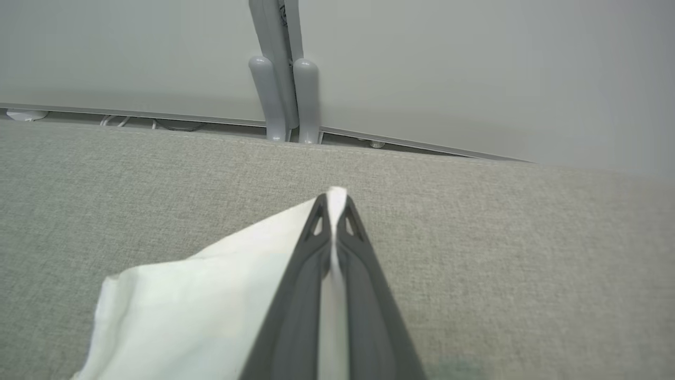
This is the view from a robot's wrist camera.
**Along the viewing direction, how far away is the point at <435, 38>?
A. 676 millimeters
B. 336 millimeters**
B.

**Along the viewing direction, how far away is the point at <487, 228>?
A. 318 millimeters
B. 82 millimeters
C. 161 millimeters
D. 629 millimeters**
C.

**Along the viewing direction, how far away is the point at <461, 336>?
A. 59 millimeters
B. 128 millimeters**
B.

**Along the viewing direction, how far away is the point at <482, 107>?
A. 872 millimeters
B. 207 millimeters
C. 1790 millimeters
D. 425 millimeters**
D.

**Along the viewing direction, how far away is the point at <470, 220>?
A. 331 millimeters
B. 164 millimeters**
B.

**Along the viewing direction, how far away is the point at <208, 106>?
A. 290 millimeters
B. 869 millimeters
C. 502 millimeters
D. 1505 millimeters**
C.

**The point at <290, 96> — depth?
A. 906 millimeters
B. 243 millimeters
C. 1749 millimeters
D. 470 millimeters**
D.

